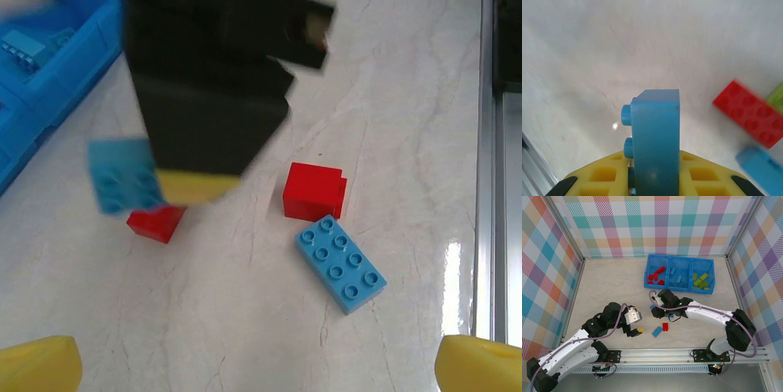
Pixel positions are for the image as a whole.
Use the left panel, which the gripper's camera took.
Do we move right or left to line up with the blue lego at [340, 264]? Right.
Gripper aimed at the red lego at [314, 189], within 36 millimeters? No.
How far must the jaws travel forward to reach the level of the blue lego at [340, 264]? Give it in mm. Around 137 millimeters.
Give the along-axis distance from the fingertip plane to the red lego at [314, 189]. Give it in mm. Around 174 millimeters.
